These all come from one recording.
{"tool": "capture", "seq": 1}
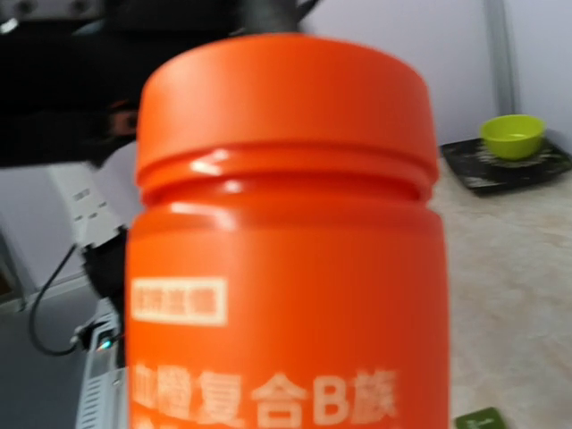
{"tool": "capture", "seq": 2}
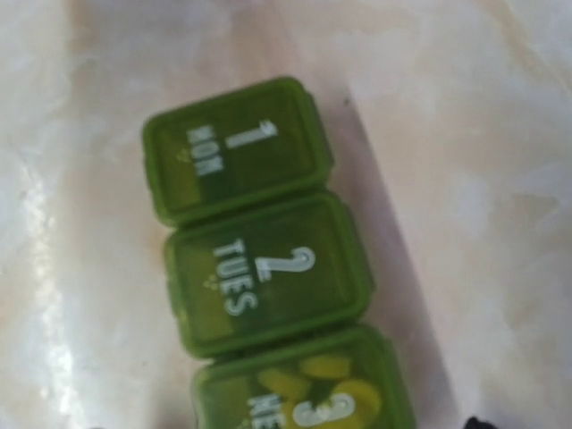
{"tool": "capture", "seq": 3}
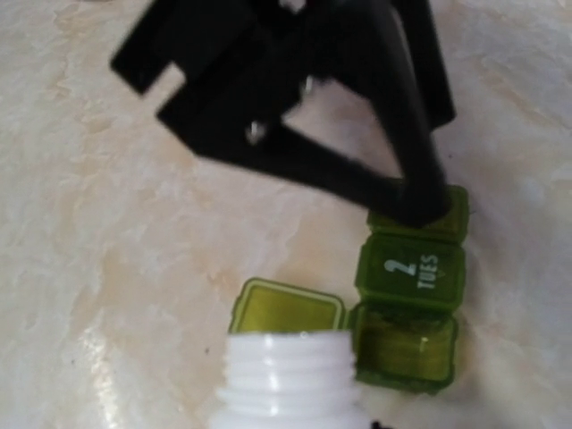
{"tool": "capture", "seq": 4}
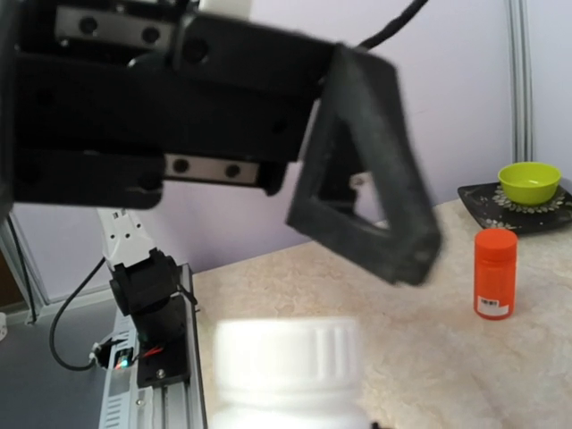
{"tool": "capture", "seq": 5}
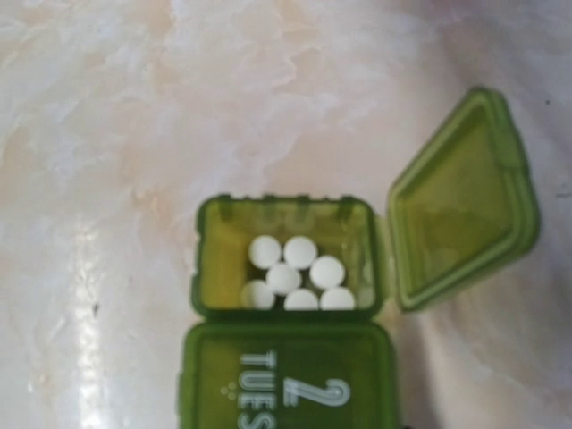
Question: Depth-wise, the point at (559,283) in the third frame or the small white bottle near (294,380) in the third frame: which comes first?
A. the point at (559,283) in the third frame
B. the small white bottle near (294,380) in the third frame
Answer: B. the small white bottle near (294,380) in the third frame

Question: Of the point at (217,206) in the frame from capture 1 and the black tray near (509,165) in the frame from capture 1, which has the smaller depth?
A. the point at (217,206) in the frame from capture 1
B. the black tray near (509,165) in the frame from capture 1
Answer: A. the point at (217,206) in the frame from capture 1

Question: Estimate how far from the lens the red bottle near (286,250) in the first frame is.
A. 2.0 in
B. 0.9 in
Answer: A. 2.0 in

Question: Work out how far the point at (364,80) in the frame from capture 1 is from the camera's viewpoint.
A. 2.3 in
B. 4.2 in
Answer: A. 2.3 in

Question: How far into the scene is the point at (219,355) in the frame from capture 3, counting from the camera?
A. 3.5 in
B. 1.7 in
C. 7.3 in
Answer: C. 7.3 in

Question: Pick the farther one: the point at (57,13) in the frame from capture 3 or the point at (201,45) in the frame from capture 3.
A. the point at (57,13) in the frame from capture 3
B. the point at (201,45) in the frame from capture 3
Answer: A. the point at (57,13) in the frame from capture 3

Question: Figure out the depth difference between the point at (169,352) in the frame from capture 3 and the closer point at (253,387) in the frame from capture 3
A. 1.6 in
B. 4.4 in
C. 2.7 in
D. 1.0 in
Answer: B. 4.4 in

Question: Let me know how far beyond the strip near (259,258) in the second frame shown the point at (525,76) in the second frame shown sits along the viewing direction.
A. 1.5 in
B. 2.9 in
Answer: A. 1.5 in

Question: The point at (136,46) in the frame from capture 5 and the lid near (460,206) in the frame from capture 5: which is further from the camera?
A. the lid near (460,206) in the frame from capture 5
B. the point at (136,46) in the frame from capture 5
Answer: B. the point at (136,46) in the frame from capture 5

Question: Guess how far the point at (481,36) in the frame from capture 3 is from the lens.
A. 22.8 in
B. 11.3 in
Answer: B. 11.3 in

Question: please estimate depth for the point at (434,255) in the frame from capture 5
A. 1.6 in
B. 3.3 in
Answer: B. 3.3 in

